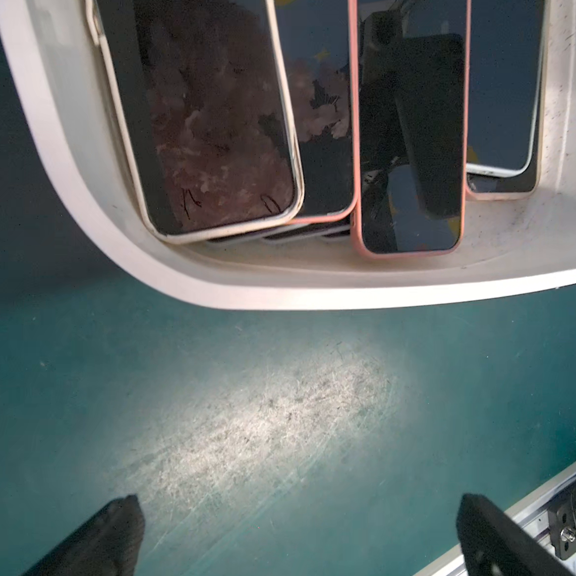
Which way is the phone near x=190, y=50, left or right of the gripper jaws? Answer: left
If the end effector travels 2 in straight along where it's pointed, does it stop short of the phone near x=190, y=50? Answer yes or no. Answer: Yes.
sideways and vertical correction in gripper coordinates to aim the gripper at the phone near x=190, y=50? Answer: Left 1.8 in and up 4.6 in.
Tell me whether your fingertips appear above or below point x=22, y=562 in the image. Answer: Above.
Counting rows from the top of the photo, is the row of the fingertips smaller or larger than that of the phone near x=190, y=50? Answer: Larger.
